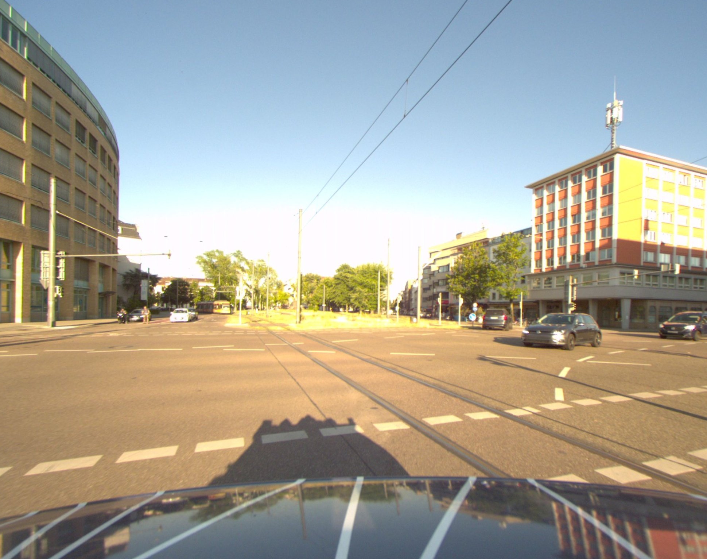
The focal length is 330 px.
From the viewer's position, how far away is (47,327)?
25.7 m

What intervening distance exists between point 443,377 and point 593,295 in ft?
151

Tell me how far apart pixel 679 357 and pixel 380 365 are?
1193 centimetres

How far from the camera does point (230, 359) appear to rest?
10.5 metres

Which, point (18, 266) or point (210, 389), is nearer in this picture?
point (210, 389)

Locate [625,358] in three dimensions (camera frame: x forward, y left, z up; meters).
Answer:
(11.12, -9.49, -2.78)

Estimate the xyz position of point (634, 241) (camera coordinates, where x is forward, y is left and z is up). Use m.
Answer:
(42.57, -36.29, 4.68)

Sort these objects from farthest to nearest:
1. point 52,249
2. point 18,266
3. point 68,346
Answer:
point 18,266 → point 52,249 → point 68,346

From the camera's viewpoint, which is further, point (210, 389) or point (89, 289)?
point (89, 289)

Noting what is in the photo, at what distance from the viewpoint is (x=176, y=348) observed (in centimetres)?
1330

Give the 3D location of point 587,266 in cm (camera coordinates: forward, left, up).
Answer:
(4457, -3170, 159)

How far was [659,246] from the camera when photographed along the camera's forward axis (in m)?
44.3

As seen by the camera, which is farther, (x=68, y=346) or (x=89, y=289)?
(x=89, y=289)

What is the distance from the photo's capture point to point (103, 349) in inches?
508

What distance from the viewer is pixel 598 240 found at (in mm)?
43807

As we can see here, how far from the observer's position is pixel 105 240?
4290cm

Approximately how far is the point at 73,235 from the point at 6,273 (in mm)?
8055

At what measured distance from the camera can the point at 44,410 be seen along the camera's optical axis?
212 inches

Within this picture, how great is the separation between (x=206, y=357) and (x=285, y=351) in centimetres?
281

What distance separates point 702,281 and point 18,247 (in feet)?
265

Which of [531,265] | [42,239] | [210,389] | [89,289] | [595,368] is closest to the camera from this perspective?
[210,389]

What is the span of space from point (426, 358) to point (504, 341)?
8270 mm

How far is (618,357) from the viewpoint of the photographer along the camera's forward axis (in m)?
11.6
